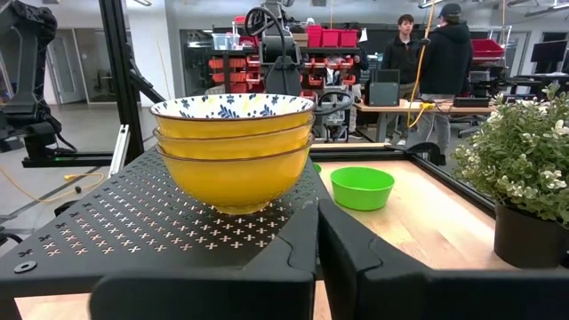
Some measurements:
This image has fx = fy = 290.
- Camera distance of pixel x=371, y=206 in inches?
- 20.8 in.
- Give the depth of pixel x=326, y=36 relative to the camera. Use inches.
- 111.7 in.
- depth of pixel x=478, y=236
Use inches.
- 17.9 in.
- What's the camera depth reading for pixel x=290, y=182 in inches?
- 8.4 in.
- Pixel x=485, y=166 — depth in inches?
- 13.9 in.
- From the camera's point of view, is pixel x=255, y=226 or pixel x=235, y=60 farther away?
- Pixel x=235, y=60.
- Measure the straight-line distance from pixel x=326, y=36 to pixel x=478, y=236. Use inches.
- 108.1 in.
